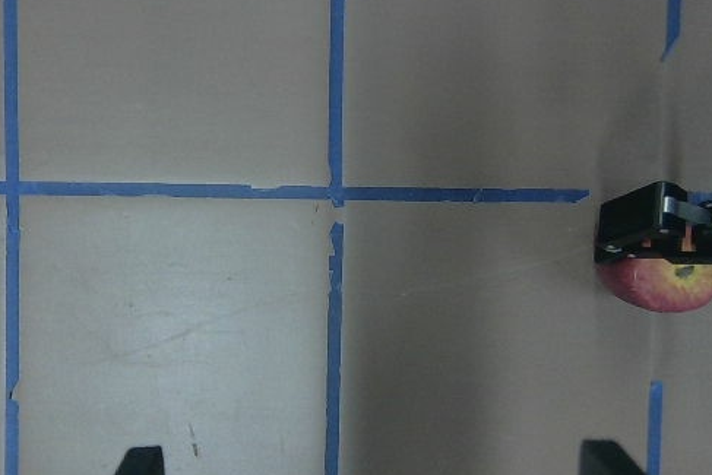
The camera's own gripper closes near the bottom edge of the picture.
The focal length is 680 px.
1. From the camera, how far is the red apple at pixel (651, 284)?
approx. 43.7 centimeters
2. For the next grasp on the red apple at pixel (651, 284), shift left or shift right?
right
